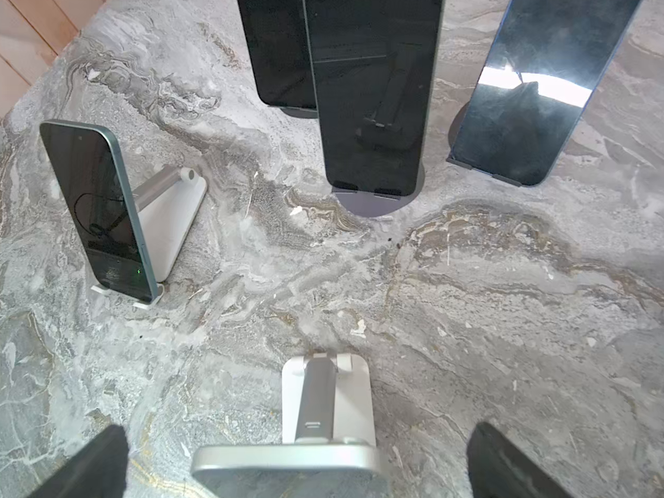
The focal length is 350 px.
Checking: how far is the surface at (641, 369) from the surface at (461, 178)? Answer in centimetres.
17.1 cm

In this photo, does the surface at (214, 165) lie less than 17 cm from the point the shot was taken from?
No

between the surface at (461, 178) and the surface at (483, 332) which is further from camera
The surface at (461, 178)

